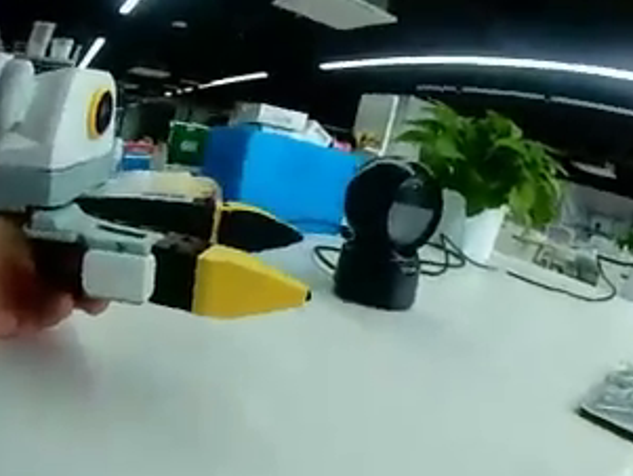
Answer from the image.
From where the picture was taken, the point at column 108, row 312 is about 27.7 centimetres away.
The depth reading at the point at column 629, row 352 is 40.4 centimetres.
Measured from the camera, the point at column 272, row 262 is 49.1 centimetres away.
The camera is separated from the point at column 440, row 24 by 395.2 centimetres.
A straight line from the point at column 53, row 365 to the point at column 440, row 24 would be 453.8 centimetres long.
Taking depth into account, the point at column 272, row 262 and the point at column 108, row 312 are 23.5 centimetres apart.
